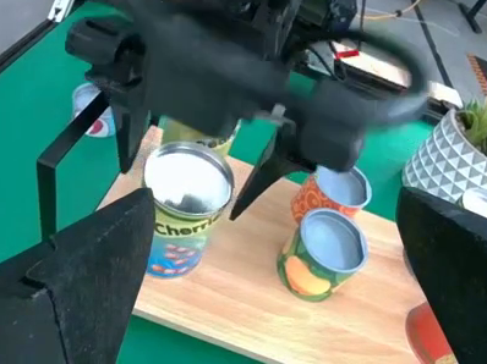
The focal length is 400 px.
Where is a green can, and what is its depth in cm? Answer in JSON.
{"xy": [322, 255], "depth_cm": 34.1}
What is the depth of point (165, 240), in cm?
28.2
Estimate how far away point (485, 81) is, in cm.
313.6
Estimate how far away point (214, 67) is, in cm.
16.9
